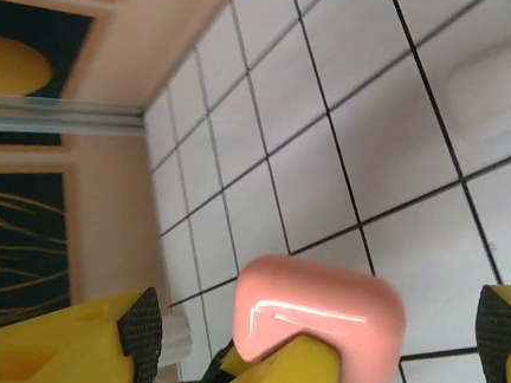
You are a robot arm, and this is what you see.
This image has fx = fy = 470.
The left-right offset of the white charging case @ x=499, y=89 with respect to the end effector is 11 cm right.
